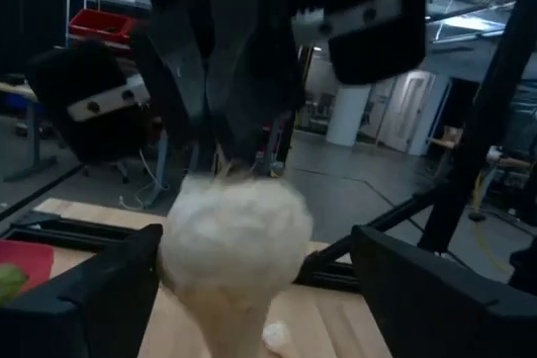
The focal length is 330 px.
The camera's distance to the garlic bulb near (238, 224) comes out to 9.3 cm.
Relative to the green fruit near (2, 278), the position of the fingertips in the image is higher.
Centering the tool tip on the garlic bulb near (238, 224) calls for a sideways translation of 0.9 cm left.
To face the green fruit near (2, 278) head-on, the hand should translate 29.6 cm left and 19.0 cm down.
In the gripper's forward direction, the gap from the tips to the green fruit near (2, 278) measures 24.0 cm.
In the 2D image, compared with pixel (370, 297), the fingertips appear higher.
